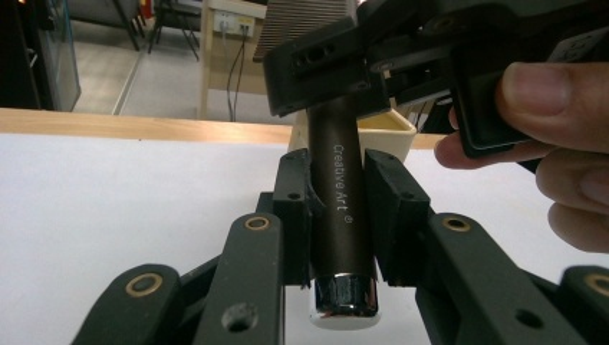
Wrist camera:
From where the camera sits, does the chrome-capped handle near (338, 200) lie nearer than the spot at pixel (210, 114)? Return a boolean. true
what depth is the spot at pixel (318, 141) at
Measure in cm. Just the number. 10.3
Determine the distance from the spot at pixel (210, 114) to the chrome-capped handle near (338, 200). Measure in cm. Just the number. 190.0
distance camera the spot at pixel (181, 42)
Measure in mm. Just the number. 3595
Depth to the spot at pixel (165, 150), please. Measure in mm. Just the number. 344
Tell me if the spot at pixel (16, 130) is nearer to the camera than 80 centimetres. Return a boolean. true
